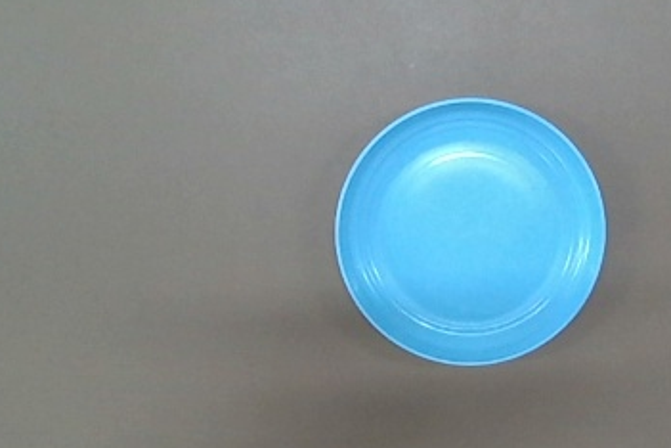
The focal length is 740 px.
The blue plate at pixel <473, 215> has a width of 19.7 centimeters.
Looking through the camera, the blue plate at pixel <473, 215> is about 56.1 centimeters away.
